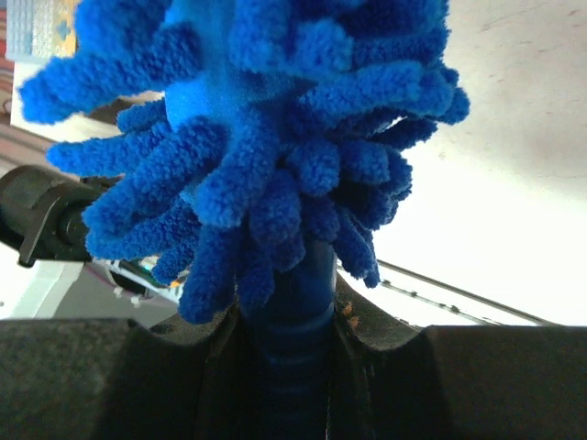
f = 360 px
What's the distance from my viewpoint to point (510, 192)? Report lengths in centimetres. 28.6 cm.
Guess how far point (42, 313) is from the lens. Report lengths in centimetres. 31.1 cm.
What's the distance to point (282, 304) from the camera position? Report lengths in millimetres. 86 mm.
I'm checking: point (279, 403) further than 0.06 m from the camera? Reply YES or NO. YES.
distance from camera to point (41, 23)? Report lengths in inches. 16.7 in.
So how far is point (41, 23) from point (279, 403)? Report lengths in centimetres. 52.4 cm.
